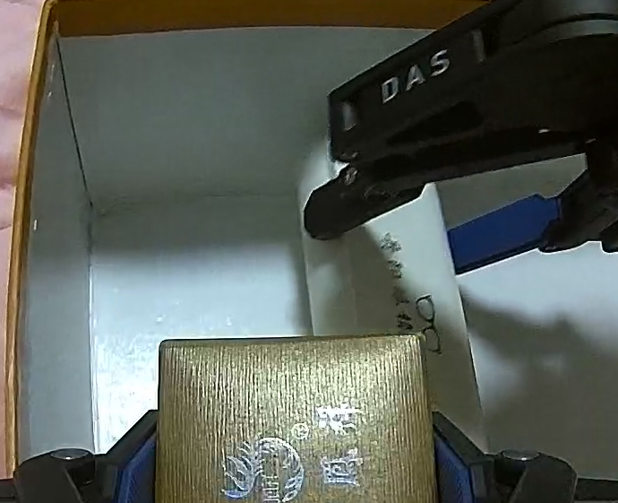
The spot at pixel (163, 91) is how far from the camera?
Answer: 23.2 centimetres
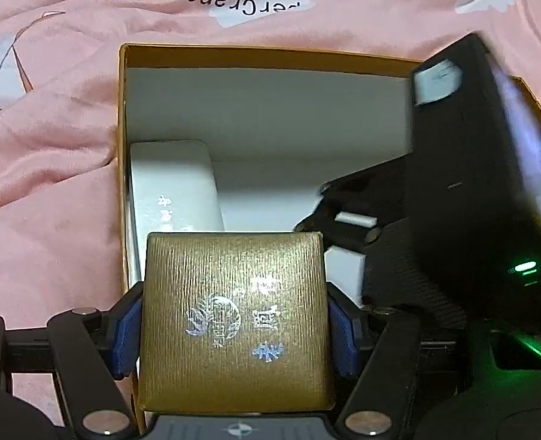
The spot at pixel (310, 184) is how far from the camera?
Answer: 34.1 centimetres
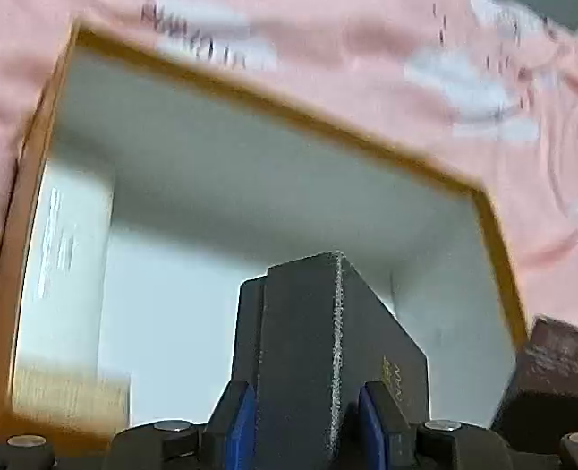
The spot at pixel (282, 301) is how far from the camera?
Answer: 15.2 centimetres
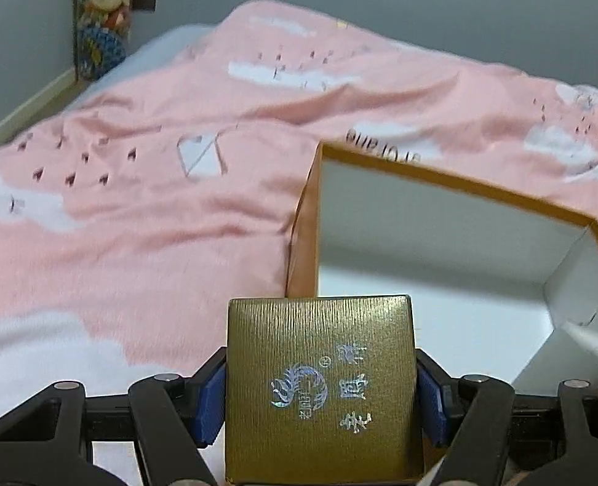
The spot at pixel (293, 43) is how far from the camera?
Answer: 92.2 centimetres
